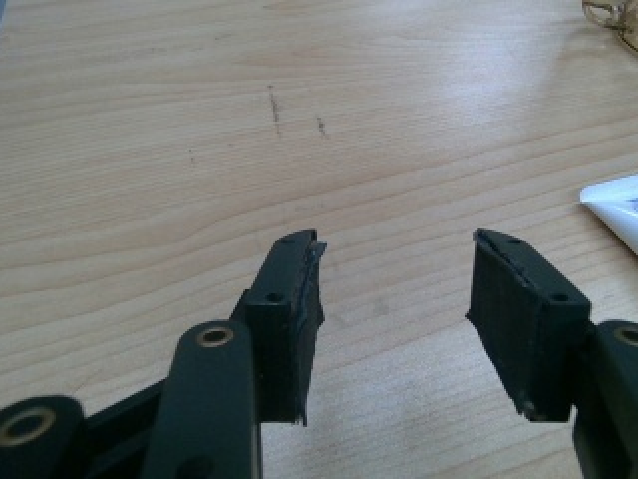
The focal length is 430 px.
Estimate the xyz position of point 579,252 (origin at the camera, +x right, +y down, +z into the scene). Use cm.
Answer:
(10.5, 0.5, 16.6)

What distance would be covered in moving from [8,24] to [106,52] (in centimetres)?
7.6

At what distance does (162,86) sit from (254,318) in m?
0.20

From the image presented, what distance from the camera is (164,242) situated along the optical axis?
184 mm

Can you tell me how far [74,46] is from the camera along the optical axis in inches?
10.51

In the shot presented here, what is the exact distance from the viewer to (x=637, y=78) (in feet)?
0.73

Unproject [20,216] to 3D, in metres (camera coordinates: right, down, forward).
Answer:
(-0.129, -0.010, 0.197)

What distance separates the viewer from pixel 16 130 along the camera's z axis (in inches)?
8.98

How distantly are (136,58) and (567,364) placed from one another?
26.8 cm

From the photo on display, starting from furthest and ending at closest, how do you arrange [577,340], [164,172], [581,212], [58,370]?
[164,172] > [581,212] > [58,370] > [577,340]

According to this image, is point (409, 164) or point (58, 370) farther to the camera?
point (409, 164)

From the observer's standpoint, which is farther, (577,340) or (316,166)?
(316,166)

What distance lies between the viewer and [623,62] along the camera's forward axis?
0.23 metres

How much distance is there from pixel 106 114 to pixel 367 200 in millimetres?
145

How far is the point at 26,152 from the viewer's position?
8.61 inches

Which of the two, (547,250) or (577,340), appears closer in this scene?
(577,340)

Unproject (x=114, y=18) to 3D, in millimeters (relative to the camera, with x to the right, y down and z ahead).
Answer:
(-128, -139, 281)

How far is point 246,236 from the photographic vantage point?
0.598 feet

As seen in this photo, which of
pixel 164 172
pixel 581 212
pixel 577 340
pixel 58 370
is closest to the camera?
pixel 577 340

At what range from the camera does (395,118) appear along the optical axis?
0.22 metres

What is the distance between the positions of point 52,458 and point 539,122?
22.7cm

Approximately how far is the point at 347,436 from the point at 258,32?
231 millimetres

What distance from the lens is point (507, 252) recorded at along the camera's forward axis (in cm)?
8.7
